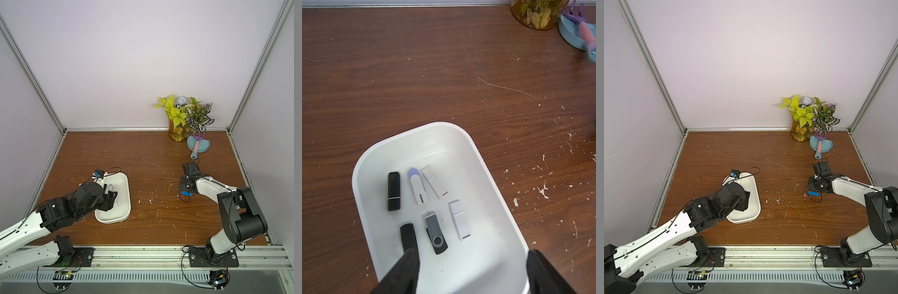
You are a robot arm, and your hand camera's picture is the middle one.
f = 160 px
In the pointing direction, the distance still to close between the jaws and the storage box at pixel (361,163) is 5 in.
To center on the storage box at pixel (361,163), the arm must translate left.
